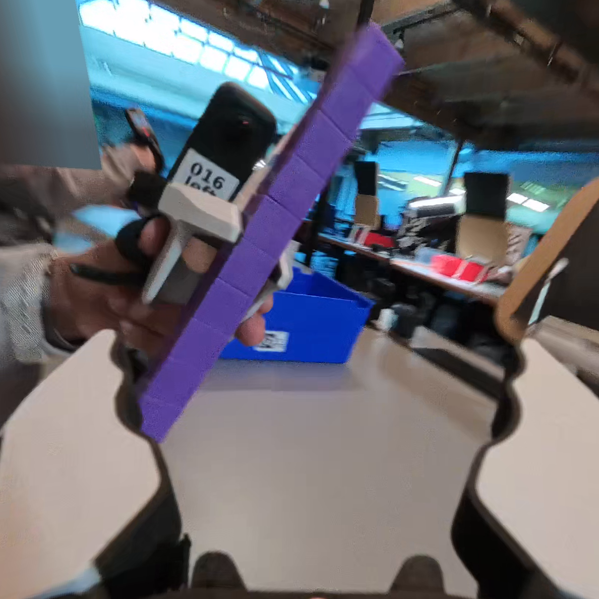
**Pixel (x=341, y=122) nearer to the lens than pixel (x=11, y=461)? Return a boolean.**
False

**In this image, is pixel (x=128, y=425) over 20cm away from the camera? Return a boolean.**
False

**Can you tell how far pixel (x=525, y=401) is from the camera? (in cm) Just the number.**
8.9

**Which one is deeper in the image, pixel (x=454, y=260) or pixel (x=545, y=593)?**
pixel (x=454, y=260)

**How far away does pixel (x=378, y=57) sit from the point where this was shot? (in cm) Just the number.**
17.5

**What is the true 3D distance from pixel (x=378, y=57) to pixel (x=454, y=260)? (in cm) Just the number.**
238.8

